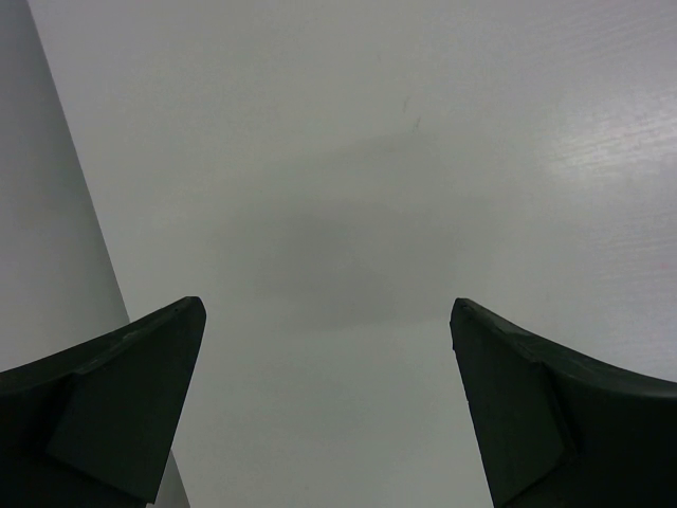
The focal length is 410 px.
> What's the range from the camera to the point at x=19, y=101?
Roughly 0.463 meters.
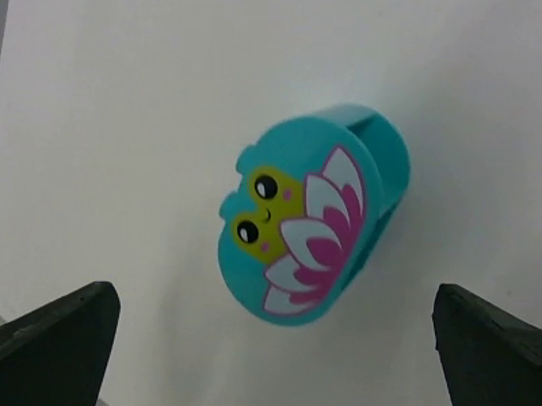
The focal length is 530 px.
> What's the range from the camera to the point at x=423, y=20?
Roughly 0.144 meters.
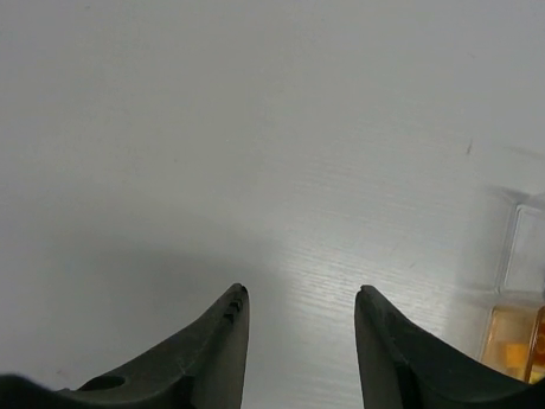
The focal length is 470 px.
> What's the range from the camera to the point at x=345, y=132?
Roughly 0.340 meters.
